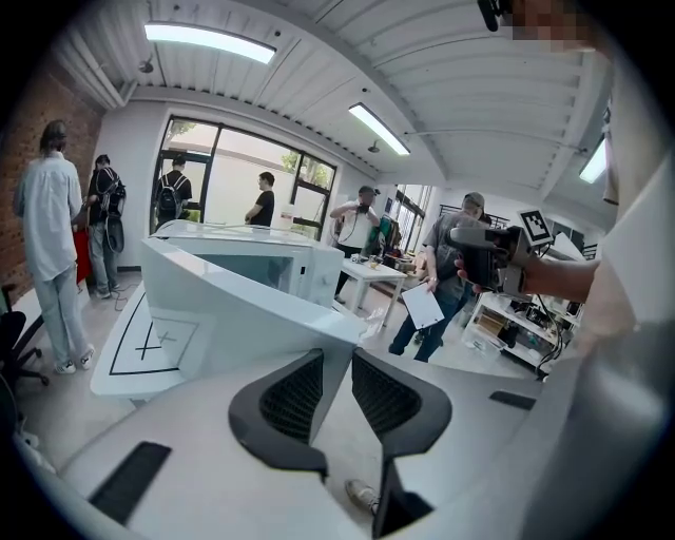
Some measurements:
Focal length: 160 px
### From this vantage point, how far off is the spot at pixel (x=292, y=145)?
approximately 2.70 m

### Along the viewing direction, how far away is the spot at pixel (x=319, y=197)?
approximately 3.72 m

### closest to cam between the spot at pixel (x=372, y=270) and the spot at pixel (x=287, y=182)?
the spot at pixel (x=372, y=270)

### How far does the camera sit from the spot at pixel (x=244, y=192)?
approximately 2.61 m

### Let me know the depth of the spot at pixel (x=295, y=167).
approximately 3.02 m

